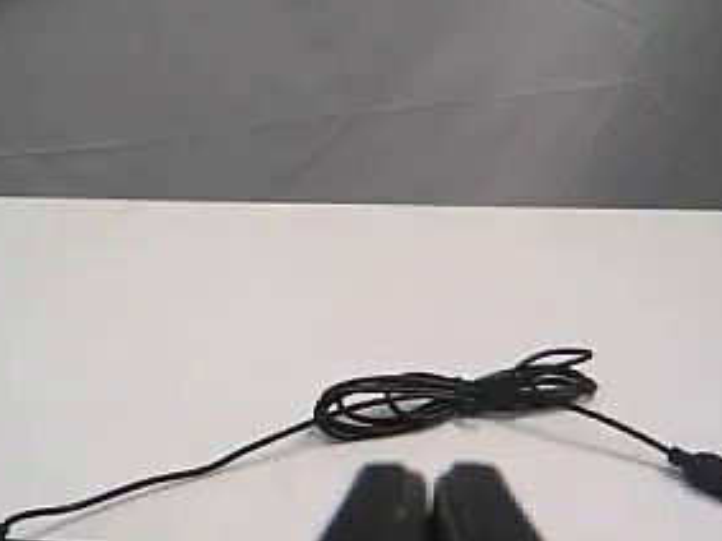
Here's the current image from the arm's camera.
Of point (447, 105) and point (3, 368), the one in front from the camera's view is point (3, 368).
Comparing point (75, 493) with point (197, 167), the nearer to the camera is point (75, 493).
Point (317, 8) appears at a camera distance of 1.05 meters.
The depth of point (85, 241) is 0.68 meters.
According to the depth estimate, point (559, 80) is 1.06 meters from the camera.
